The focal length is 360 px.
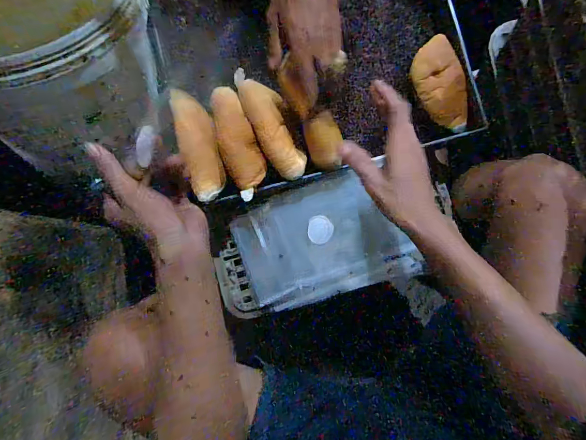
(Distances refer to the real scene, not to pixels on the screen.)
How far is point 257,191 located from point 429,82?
1.033 feet

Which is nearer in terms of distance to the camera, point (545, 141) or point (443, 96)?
point (545, 141)

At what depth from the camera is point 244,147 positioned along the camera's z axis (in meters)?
0.54

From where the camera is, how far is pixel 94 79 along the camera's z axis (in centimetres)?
50.5

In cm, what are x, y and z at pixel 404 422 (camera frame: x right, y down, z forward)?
(14.9, 26.9, 47.0)

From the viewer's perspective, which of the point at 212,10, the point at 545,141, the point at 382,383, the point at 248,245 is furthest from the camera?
the point at 212,10

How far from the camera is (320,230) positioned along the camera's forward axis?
0.57 m

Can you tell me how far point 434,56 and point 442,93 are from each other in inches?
2.38

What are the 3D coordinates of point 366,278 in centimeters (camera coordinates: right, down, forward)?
(11.4, 9.0, 54.7)

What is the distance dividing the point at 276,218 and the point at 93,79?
1.027ft

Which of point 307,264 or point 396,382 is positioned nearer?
point 396,382

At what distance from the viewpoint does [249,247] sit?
57.5cm

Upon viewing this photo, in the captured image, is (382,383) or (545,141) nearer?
(545,141)

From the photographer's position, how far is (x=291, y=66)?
0.48 meters

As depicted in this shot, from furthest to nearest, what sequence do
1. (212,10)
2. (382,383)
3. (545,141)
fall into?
(212,10)
(382,383)
(545,141)

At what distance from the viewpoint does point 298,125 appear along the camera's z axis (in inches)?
21.33

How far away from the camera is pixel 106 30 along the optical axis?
49.9cm

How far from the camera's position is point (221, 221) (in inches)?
24.30

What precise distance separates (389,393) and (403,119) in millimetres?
373

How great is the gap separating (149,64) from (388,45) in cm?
38.5

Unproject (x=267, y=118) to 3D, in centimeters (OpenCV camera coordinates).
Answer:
(-3.6, -14.7, 52.8)

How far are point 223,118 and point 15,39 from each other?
0.44 metres

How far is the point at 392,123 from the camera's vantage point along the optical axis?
0.37 metres
